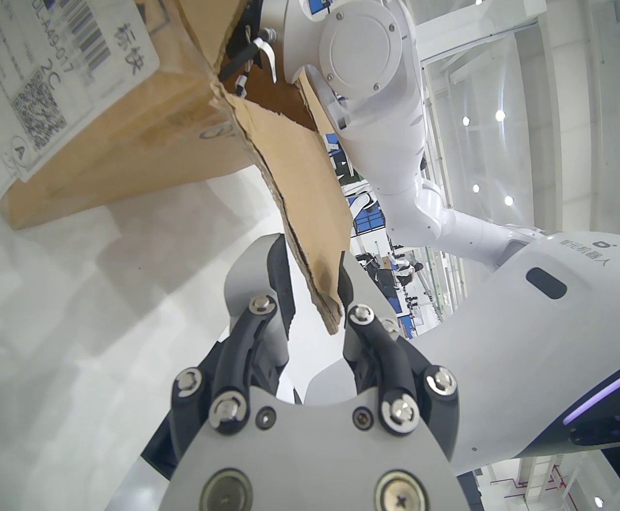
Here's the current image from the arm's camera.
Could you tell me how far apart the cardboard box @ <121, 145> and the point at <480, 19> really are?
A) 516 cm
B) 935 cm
A)
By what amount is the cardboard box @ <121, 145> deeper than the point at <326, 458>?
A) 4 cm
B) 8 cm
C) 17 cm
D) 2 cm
A)
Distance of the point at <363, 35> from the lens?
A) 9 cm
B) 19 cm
B)
